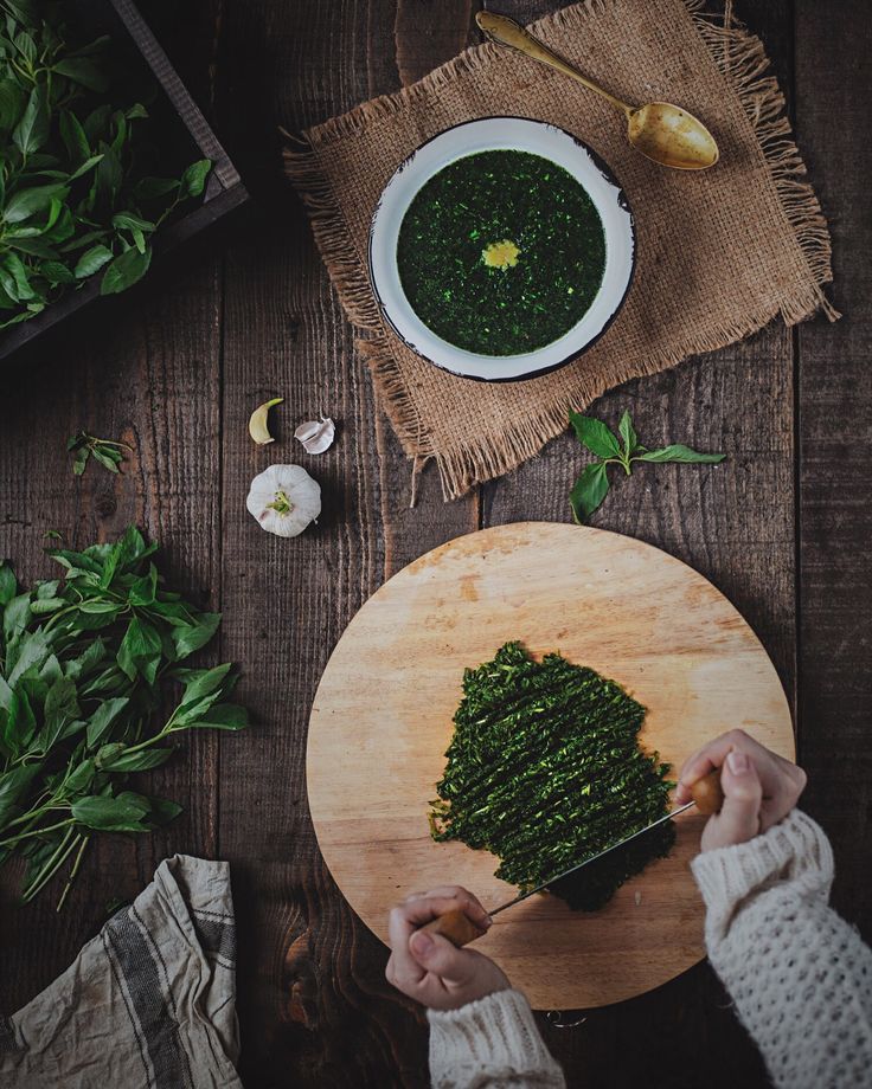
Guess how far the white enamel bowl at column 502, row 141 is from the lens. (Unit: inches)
That's 36.2 inches.
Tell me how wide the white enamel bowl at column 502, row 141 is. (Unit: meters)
Looks like 0.181 meters.
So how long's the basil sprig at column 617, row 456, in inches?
It comes to about 4.3 inches.
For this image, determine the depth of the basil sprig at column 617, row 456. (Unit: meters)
Depth: 0.958 meters.
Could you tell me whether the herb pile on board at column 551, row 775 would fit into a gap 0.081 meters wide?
no
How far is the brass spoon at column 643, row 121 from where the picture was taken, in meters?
0.931 meters or so.
